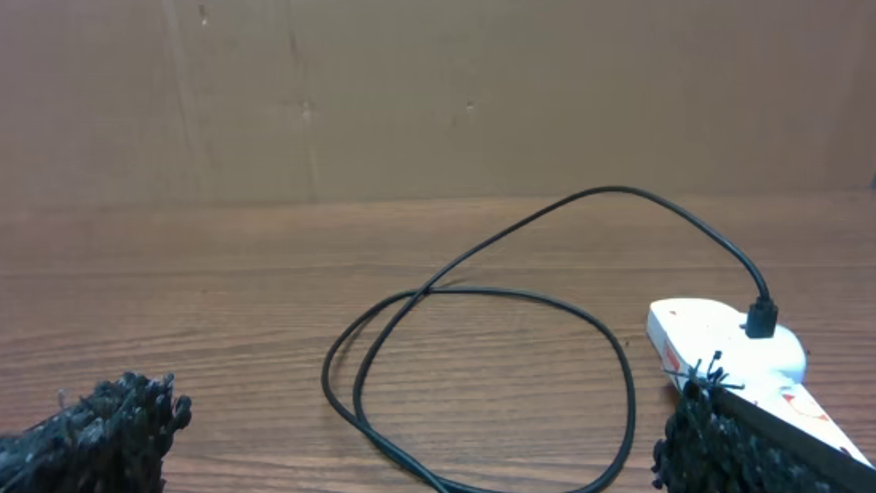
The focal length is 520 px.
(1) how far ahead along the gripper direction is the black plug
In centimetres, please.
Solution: 16.6 centimeters
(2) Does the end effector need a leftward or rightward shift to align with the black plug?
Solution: right
